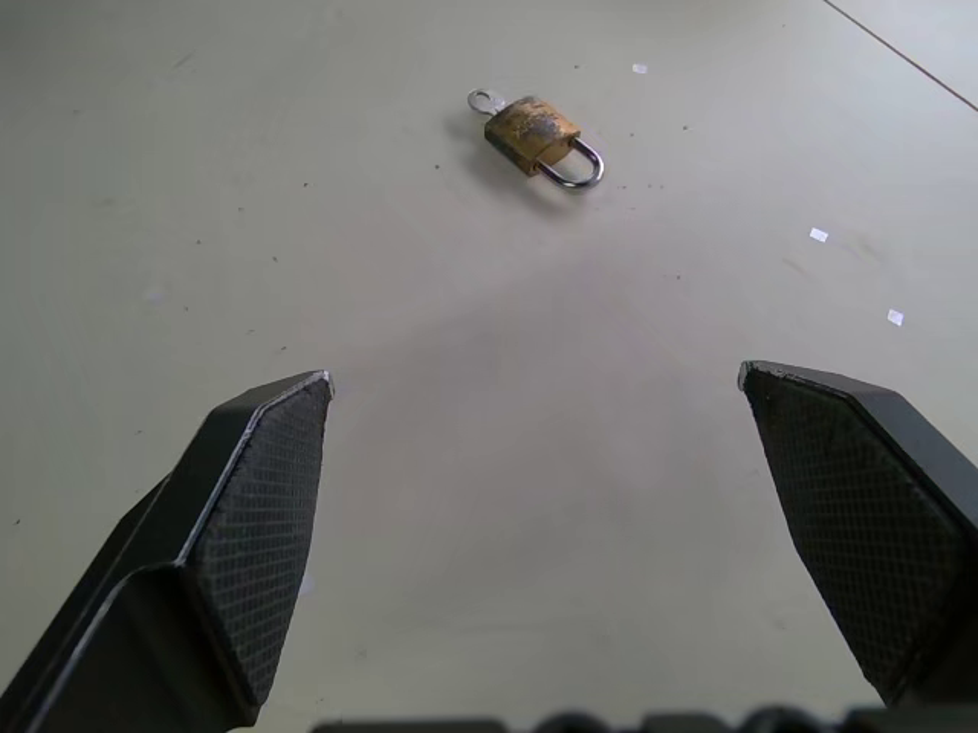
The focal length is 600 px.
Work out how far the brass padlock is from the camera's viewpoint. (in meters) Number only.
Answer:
0.209
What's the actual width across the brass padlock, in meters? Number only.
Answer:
0.024
